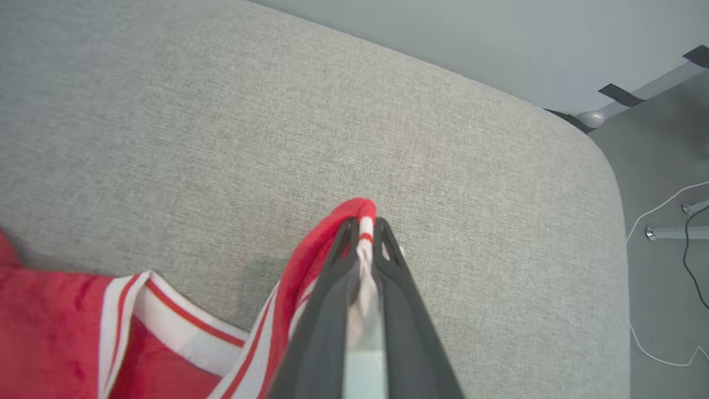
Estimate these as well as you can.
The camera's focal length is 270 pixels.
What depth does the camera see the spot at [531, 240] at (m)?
0.202 metres
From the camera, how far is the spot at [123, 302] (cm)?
12.6 centimetres
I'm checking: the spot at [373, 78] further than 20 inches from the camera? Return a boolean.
false
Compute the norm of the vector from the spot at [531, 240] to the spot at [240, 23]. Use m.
0.275 metres
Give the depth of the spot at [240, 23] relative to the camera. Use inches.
8.0 inches
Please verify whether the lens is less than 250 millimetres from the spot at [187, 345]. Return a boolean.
true
